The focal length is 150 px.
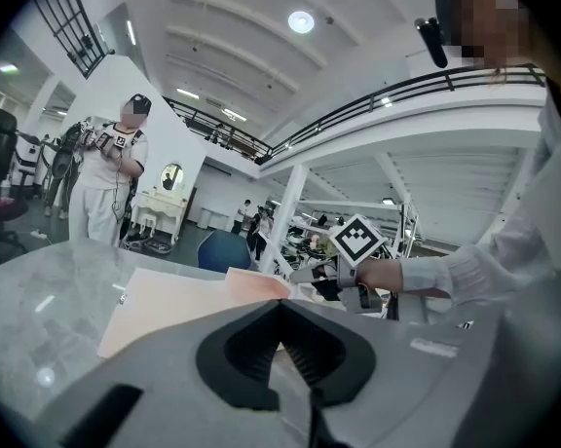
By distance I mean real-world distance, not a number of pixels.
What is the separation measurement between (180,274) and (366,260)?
1.749 ft

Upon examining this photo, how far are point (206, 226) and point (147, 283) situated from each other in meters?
5.192

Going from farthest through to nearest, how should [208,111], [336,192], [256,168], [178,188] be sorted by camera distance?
[208,111], [256,168], [336,192], [178,188]

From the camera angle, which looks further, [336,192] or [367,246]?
[336,192]

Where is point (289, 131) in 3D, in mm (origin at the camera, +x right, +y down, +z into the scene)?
(460, -4393, 6392)

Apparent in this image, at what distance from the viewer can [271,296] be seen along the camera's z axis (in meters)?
0.504

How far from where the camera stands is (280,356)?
0.241 metres

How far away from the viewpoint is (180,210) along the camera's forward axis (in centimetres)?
244.1

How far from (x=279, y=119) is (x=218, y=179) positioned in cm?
368.5

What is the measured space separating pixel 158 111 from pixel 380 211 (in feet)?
14.111

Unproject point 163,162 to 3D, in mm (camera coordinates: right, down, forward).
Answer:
(-2343, -1268, 2358)

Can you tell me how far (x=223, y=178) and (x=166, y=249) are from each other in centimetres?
381.0

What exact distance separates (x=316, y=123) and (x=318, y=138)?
4.068 feet

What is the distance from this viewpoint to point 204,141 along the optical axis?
3811 mm

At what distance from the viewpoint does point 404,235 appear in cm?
117.0

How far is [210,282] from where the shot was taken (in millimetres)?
451

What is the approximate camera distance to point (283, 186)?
5.301 metres

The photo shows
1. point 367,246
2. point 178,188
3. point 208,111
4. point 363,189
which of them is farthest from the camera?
point 208,111

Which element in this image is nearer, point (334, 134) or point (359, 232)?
point (359, 232)

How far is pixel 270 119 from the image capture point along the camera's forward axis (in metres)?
6.548

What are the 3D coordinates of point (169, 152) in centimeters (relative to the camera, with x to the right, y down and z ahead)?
(-222.9, -147.9, 239.7)

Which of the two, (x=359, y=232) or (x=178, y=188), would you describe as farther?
(x=178, y=188)

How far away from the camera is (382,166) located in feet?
6.721
